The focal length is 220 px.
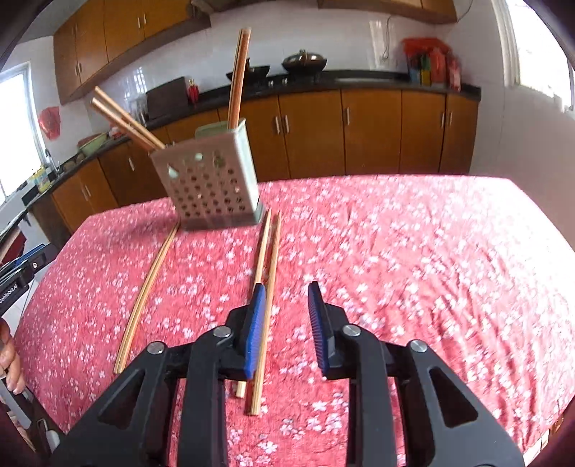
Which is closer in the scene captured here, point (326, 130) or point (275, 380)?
point (275, 380)

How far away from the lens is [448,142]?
1196mm

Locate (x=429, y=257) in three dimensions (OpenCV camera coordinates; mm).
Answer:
(168, 29, 221)

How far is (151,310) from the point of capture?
8.47 inches

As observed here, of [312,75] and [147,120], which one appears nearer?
[312,75]

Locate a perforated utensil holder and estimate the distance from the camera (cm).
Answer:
(208, 187), 27.6 cm

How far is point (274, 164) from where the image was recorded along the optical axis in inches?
54.40

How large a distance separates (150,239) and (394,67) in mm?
2056

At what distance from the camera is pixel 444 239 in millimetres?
239

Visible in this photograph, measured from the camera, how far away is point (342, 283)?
0.217 m

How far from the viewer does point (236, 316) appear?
9.1cm

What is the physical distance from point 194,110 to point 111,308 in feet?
4.192

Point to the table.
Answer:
(431, 252)

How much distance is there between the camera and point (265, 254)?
0.870ft

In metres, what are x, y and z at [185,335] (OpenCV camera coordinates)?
(-0.101, 0.103, 0.189)

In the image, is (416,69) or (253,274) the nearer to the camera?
(253,274)

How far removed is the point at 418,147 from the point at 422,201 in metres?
1.296

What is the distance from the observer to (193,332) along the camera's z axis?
192 millimetres

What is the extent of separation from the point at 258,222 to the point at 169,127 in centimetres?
129.1
